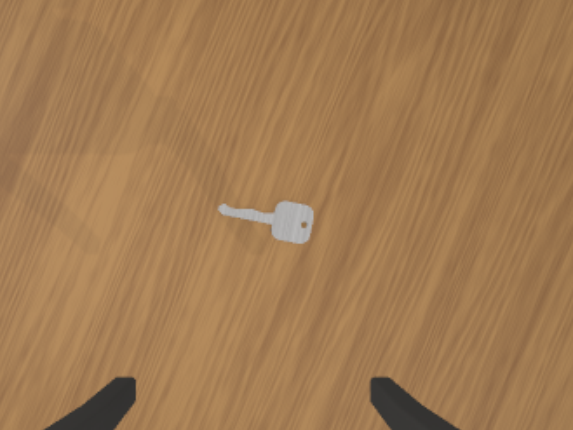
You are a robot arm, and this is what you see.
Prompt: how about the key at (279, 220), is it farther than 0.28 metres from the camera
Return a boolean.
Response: false

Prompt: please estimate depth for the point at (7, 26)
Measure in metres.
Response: 0.214 metres.

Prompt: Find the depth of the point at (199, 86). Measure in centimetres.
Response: I'd estimate 22.3 centimetres.

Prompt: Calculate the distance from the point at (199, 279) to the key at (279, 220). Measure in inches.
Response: They're about 2.4 inches apart.

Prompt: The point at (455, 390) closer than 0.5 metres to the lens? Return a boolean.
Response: true

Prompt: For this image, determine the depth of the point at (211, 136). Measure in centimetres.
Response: I'd say 22.1 centimetres.

